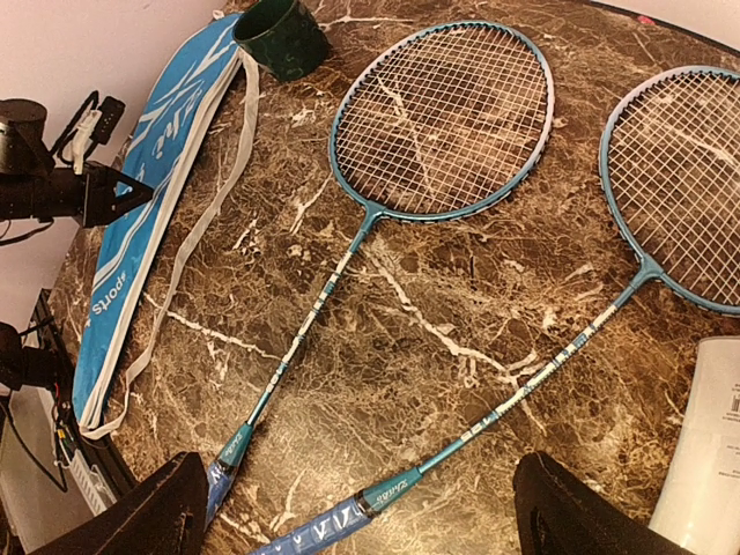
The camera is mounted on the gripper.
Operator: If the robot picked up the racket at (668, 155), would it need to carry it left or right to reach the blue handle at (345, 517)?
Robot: Left
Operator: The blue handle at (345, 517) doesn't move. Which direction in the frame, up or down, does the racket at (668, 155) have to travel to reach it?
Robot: Down
